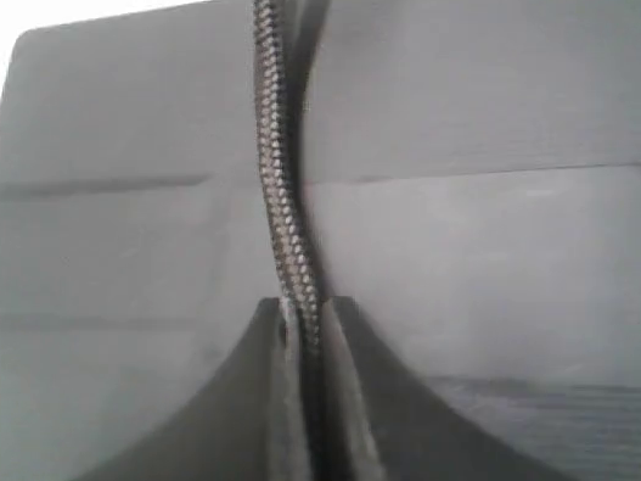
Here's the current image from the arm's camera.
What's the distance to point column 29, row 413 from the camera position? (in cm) 14.6 cm
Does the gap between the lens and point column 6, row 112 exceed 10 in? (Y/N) N
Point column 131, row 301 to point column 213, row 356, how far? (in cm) 2.7 cm
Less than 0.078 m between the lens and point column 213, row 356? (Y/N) N
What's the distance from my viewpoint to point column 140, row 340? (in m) 0.142 m
